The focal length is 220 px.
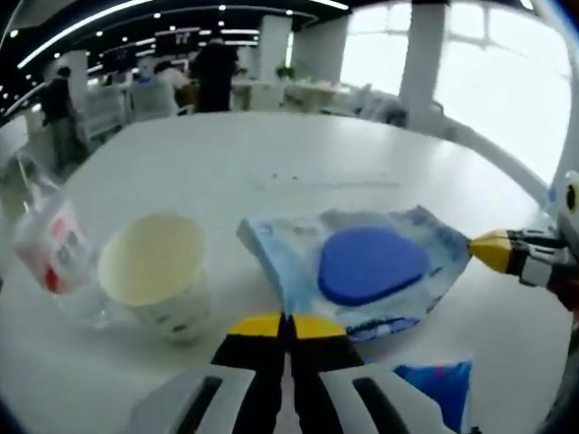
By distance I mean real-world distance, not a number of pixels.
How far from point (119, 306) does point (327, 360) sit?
0.597 ft

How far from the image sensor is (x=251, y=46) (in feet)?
13.090

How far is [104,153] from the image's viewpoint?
0.401m

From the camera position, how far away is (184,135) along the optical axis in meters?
0.498

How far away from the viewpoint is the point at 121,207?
0.241 metres

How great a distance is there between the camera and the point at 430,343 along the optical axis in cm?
14.1

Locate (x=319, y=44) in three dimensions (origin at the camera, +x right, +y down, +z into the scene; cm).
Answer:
(72.8, -409.3, 387.8)

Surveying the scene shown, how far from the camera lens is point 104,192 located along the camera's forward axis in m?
0.265

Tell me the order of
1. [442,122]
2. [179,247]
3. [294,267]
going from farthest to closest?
[442,122] > [294,267] > [179,247]

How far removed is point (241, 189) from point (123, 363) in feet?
0.858

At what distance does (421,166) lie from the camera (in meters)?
0.516

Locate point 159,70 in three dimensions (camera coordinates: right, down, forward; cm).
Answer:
(-126.5, -146.0, 147.5)

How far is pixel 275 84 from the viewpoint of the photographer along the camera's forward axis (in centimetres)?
251.2

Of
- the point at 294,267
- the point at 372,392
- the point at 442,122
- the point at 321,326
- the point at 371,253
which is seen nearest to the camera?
the point at 372,392

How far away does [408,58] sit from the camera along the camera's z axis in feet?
6.596

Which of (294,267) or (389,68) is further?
(389,68)

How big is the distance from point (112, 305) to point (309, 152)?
0.434 metres

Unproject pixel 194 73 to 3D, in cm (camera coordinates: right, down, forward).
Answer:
(-115.9, -179.8, 207.1)

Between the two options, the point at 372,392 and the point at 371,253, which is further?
the point at 371,253

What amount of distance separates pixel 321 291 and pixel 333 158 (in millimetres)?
358

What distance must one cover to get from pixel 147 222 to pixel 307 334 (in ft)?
0.391

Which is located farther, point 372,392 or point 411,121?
point 411,121

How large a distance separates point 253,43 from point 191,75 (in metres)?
3.082
